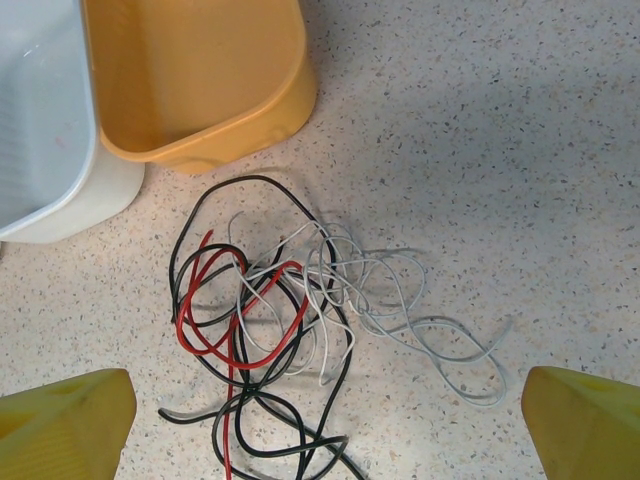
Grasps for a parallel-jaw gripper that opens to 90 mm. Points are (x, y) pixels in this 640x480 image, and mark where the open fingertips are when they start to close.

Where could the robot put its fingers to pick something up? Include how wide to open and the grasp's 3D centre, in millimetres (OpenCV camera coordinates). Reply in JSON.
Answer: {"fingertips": [[226, 375], [235, 334]], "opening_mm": 27, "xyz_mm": [-59, 72, 254]}

